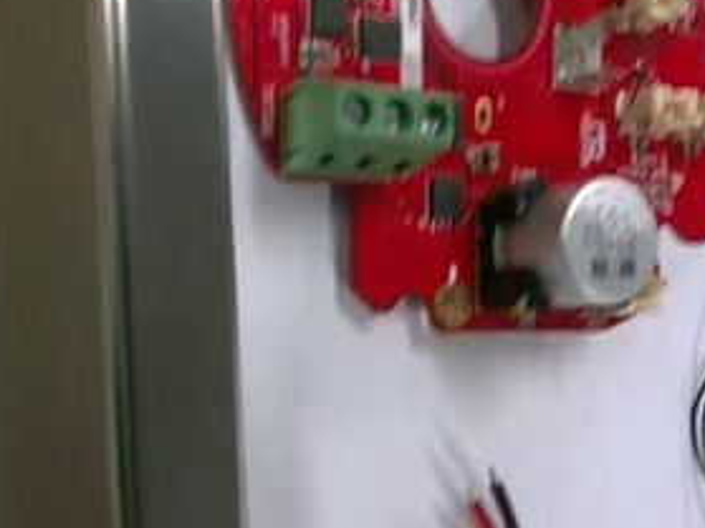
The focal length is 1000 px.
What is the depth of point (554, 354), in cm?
15.3
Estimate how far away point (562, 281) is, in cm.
12.6
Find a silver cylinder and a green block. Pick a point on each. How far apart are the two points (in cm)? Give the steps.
Silver cylinder: pixel (597, 243), depth ~ 12.5 cm
Green block: pixel (319, 127), depth ~ 11.4 cm
Gap in the image plane ~ 3.7 cm
Depth gap = 12.5 - 11.4 = 1.1 cm
Distance = sqrt(gap in the image plane**2 + depth gap**2) = sqrt(3.7**2 + 1.1**2) = 3.9 cm
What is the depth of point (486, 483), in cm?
14.4
